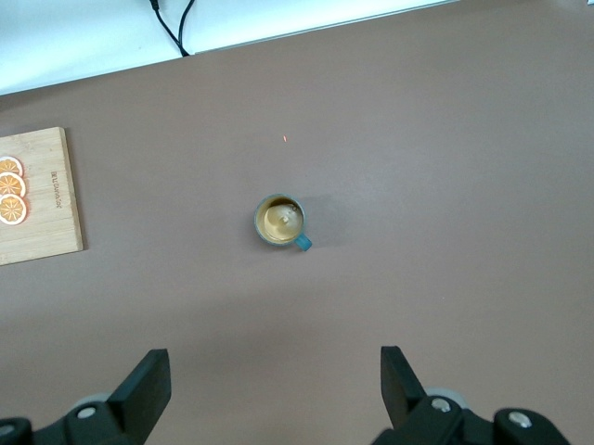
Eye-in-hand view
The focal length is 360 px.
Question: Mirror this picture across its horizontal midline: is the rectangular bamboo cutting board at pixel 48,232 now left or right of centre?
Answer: left

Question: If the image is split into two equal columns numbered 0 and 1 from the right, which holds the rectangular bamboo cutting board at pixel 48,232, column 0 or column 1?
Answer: column 1

